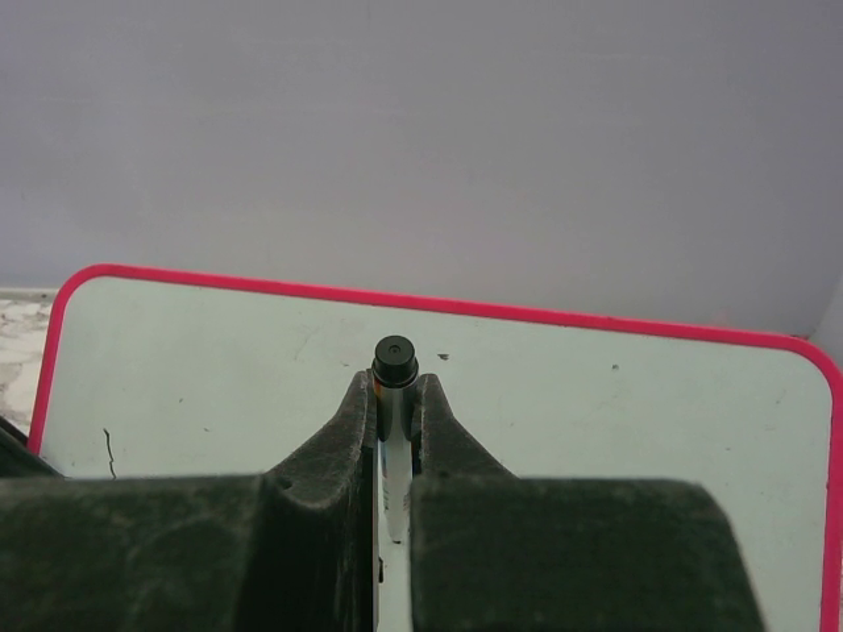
**To centre the whiteboard near column 179, row 374, which direction would be counterproductive to pan, right or left?**
Right

**Sorting the image centre and the whiteboard near column 179, row 374 by x ascending, which comes first, the object or the centre?**
The object

